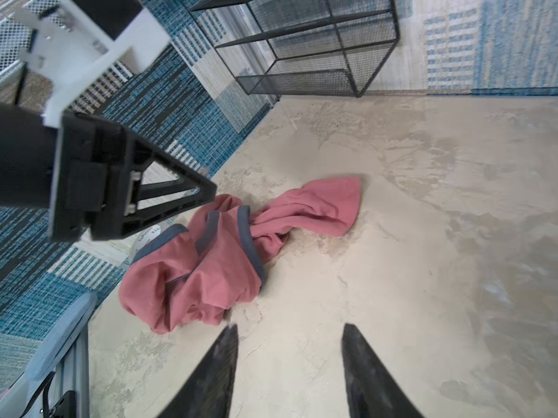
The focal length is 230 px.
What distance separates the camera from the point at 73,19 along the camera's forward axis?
0.136 meters

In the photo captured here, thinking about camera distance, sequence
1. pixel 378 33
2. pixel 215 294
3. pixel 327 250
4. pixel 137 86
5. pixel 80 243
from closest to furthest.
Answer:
pixel 215 294, pixel 327 250, pixel 378 33, pixel 137 86, pixel 80 243

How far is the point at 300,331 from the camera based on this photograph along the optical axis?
0.919 ft

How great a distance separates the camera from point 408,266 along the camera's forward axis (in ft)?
0.834

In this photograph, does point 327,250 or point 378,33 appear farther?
point 378,33

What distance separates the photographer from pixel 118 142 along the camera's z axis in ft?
0.496

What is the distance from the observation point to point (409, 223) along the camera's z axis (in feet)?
0.918

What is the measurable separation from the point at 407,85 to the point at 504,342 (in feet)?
1.293

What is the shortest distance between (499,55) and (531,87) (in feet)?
0.197

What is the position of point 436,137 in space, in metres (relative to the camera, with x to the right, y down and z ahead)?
(0.225, -0.095, 0.324)

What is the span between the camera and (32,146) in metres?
0.132

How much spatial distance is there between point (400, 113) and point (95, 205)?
42.4cm

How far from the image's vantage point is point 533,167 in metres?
0.241

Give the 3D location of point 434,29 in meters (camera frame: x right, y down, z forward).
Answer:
(0.228, -0.247, 0.331)

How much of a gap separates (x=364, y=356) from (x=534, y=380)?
20.3 centimetres

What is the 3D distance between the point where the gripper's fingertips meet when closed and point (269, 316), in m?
0.234

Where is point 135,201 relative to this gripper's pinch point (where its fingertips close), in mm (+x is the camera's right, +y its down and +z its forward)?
(-99, -54, 67)

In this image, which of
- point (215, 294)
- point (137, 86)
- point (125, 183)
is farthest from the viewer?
point (137, 86)

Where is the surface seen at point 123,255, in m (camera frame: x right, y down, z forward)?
(-0.399, 0.113, 0.629)

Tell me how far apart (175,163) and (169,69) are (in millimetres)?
507

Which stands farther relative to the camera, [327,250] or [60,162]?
[327,250]

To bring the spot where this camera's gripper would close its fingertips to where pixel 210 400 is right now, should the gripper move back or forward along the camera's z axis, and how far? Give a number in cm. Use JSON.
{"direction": "back", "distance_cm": 3.0}

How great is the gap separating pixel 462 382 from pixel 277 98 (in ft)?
2.353

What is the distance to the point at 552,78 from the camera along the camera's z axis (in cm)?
28.0

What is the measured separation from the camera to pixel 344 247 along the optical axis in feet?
1.018

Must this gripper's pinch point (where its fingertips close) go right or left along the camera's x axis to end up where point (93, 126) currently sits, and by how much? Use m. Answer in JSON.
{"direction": "left", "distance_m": 0.103}

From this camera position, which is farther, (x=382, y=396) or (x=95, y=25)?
(x=95, y=25)
